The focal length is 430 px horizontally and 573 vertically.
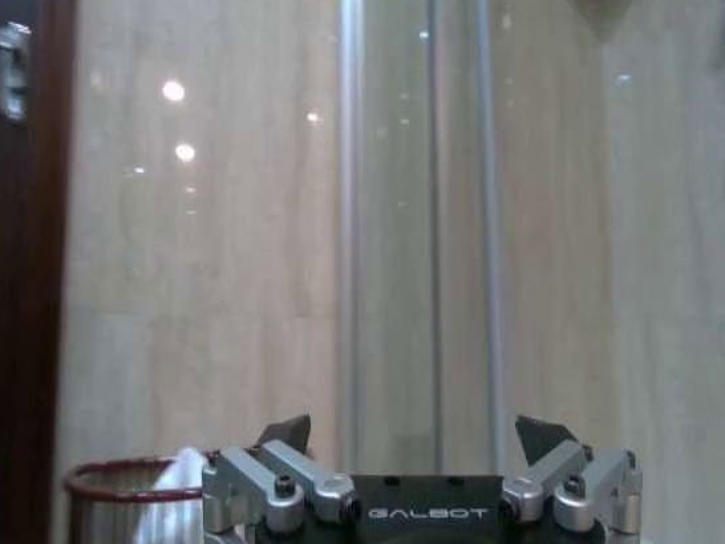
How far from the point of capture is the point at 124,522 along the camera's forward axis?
24.28 inches

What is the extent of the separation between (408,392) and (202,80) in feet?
2.146

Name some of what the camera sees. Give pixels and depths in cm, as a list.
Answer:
- towel (175,526): 60.8 cm

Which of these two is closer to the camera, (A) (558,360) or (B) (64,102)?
(B) (64,102)

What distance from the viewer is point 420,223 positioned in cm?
95.5

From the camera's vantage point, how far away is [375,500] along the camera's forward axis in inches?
5.14

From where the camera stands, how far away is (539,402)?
3.514ft

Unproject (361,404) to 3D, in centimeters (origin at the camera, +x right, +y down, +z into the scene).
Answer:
(0.1, 20.6, 88.7)

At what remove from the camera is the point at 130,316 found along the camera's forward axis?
0.806 meters

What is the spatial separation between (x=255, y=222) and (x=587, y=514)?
0.837m

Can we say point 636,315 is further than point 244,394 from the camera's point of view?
Yes

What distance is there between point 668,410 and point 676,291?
9.08 inches

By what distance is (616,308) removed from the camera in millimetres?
1179

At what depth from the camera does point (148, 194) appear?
838mm

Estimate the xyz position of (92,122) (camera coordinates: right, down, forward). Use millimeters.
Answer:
(-493, -205, 820)

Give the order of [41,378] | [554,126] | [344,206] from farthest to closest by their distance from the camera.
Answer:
[554,126] → [344,206] → [41,378]

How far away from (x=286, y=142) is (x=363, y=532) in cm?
87.1

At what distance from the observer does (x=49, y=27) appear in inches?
31.56
